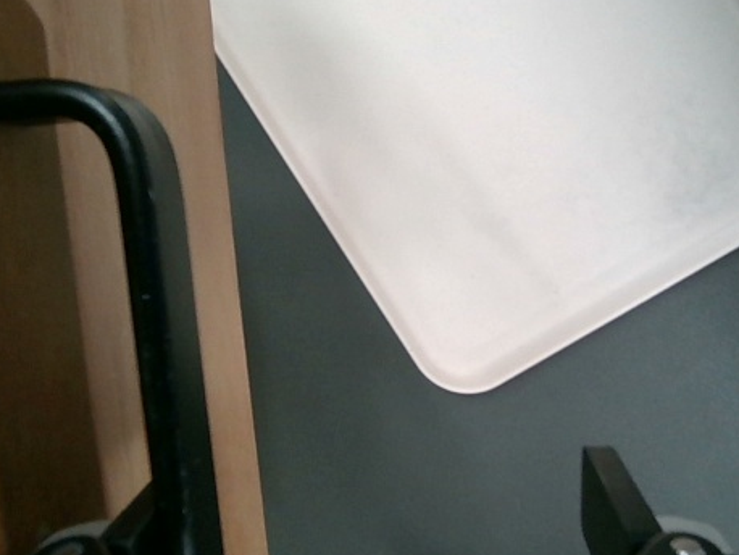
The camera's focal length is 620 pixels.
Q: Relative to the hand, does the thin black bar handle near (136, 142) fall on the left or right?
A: Left.
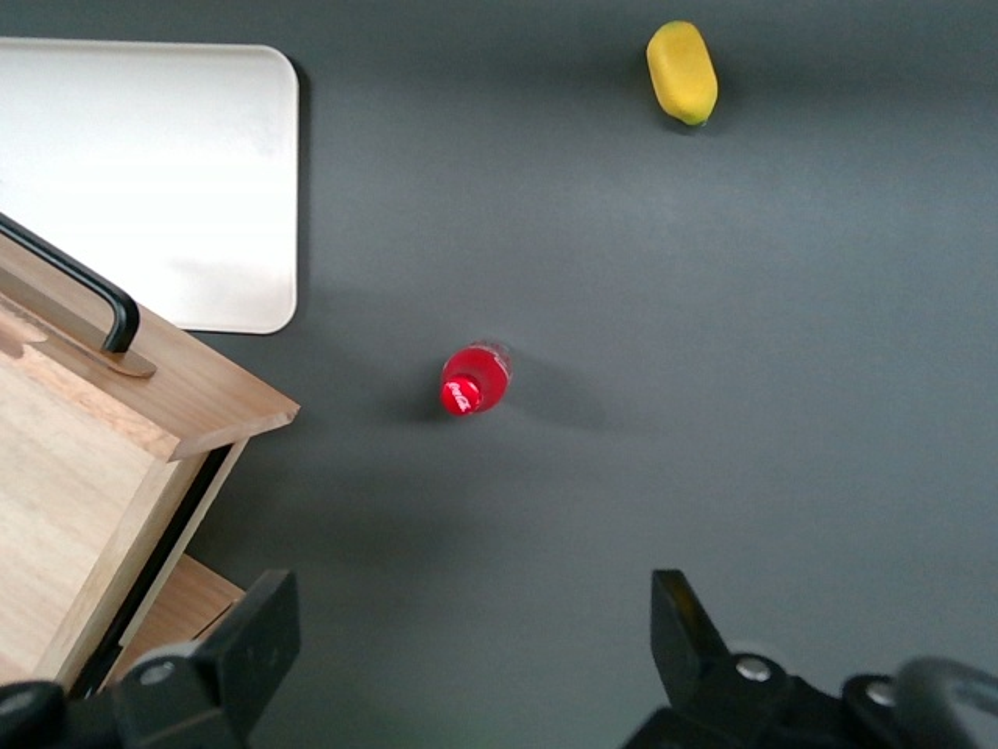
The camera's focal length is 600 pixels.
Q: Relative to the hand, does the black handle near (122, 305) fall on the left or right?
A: Left.
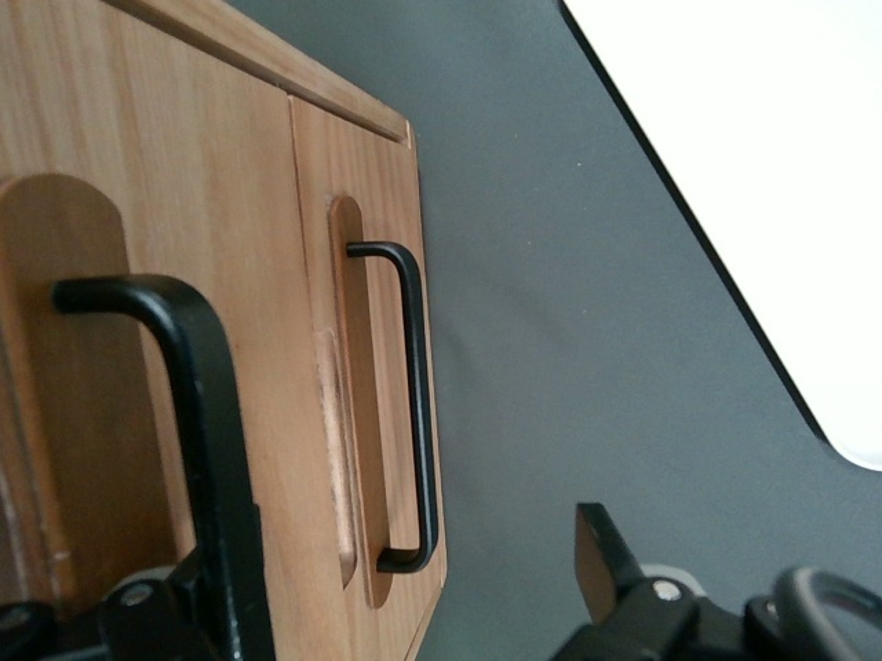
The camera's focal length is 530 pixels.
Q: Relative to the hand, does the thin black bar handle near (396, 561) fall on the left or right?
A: Left.
